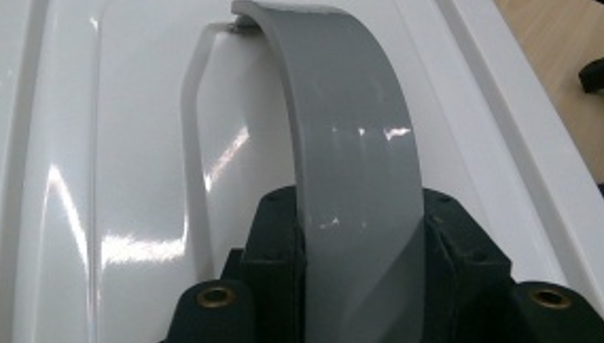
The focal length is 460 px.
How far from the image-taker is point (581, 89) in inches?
13.04

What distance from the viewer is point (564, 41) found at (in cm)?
35.7

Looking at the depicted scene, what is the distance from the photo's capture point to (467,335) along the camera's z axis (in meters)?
0.074

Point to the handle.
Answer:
(354, 191)

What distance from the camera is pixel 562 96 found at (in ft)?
1.071

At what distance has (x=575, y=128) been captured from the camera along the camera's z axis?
31.3 centimetres

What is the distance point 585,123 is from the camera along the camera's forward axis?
0.315m
